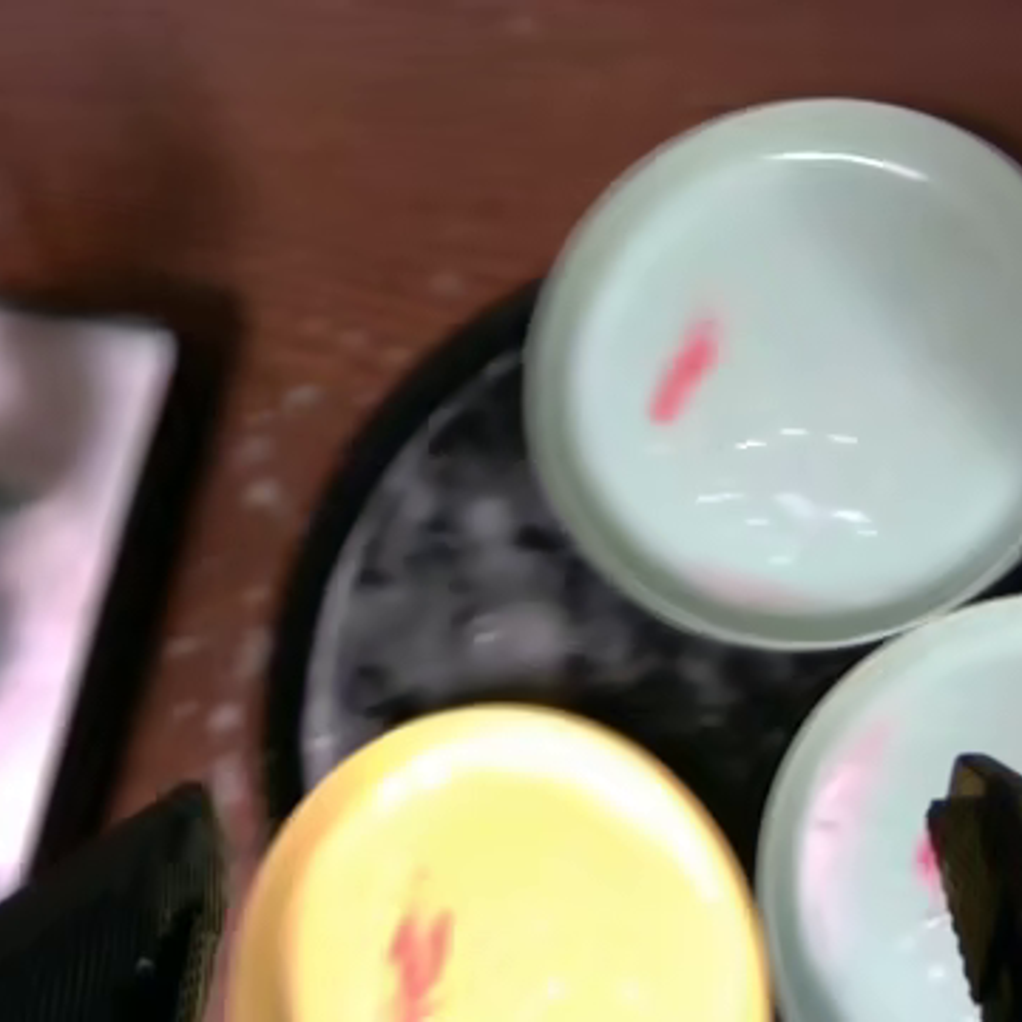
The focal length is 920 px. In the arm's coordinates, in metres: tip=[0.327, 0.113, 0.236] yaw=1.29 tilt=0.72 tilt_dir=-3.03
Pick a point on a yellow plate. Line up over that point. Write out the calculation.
Yellow plate: at (503, 884)
Where the gripper would land: (774, 764)
Error right in the picture ≈ -0.098 m
Error up in the picture ≈ -0.044 m
Picture right, in the arm's axes = (cos(yaw), sin(yaw)) = (cos(1.29), sin(1.29)) = (0.277, 0.961)
Picture up, in the arm's axes = (-sin(yaw), cos(yaw)) = (-0.961, 0.277)
Move = error right × picture right + error up × picture up = -0.098 × (0.277, 0.961) + (-0.044) × (-0.961, 0.277) = (0.015, -0.106) m
New position = tip + move = (0.327, 0.113) + (0.015, -0.106) = (0.342, 0.007) m
Length of the move = √(0.015² + (-0.106)²) = 0.107 m
Lined up before the move (within 0.02 m)? 0.107 ≥ 0.02, so no
